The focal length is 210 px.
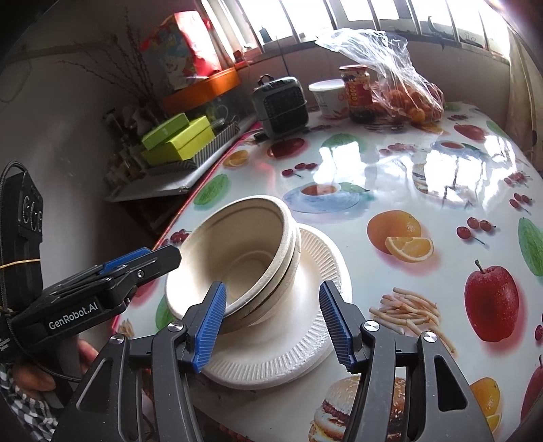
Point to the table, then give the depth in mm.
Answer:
(424,169), 244 mm

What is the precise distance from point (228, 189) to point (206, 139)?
305mm

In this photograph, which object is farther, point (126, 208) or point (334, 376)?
point (126, 208)

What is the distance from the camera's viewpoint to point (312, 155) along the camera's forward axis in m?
0.362

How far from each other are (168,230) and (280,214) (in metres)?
0.294

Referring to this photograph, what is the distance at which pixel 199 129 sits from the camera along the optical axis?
549 mm

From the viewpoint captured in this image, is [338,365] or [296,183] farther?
[296,183]

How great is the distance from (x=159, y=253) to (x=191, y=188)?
444 millimetres

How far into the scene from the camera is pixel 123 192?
2.502 feet

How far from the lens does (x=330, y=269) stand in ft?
0.554

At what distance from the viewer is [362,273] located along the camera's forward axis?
0.622ft

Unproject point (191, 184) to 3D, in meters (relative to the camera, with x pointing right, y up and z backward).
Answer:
(-0.207, 0.122, -0.509)

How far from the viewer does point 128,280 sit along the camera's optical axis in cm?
10.1

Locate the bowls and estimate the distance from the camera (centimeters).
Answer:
(241, 262), 21.7 centimeters

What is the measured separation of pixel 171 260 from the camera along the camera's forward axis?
14.0 centimetres

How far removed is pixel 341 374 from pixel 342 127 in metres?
0.454

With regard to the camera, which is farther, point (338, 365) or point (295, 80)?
point (295, 80)

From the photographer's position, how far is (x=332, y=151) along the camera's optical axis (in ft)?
1.148

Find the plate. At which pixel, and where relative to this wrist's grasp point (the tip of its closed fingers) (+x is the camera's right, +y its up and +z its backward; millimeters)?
[298,346], offset (19, -49, -10)

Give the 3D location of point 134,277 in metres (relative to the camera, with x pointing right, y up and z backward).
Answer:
(-0.086, -0.029, -0.109)
